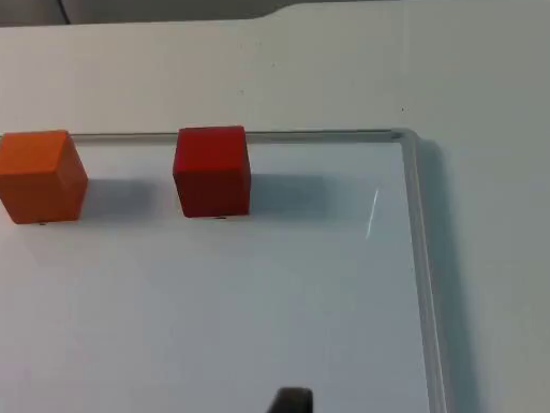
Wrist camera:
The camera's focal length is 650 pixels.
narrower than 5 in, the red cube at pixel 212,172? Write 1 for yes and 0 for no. 1
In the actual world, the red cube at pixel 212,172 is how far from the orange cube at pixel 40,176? Approximately 123 mm.
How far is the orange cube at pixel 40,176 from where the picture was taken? Approximately 474 mm.
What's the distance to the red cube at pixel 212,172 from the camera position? Approximately 475 mm.
